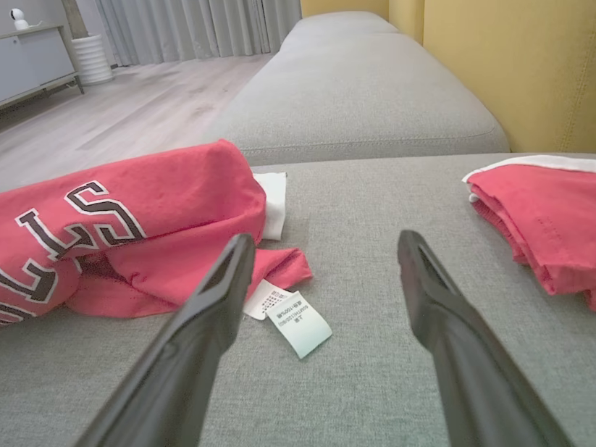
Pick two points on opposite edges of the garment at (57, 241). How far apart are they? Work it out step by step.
True size ≈ 8.6 cm
Edges: (45, 181), (71, 307)
Size in pixels = √((71 − 45)² + (307 − 181)²) = 129 px
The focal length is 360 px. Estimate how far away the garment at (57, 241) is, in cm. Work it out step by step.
Depth = focal length × true size ÷ size in pixels = 360 × 8.6 ÷ 129 = 24.0 cm
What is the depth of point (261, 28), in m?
3.424
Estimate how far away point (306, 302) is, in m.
0.220
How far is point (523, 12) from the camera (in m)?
0.590
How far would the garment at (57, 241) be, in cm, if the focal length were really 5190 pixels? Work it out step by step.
Depth = focal length × true size ÷ size in pixels = 5190 × 8.6 ÷ 129 = 346.0 cm
